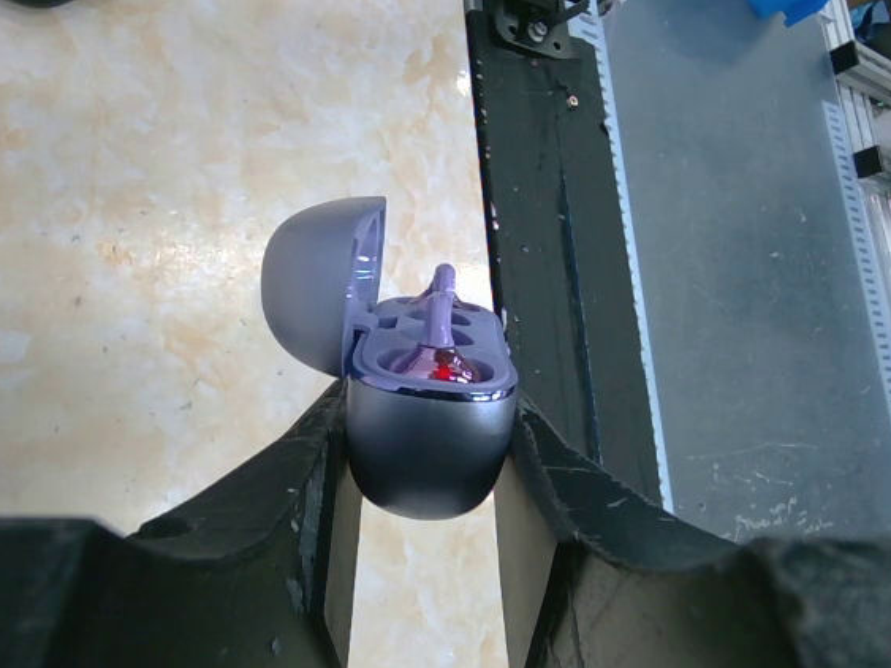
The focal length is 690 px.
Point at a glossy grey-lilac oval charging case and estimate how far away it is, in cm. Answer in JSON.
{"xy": [426, 425], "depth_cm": 10.0}
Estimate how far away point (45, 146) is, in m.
0.285
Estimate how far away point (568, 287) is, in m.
0.441
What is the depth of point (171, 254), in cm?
30.5
